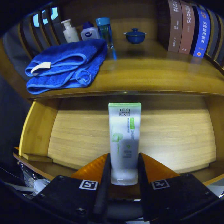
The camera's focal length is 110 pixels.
Need the closer of the blue lidded cup at (135, 36) and the folded blue towel at (65, 67) to the camera.
The folded blue towel.
If I'm looking through this camera, how far away is the countertop at (148, 75), in cm?
~18.6 centimetres.
Let me know whether the white-and-green tube at (124, 137) exceeds 7 centimetres in width.
Nope.
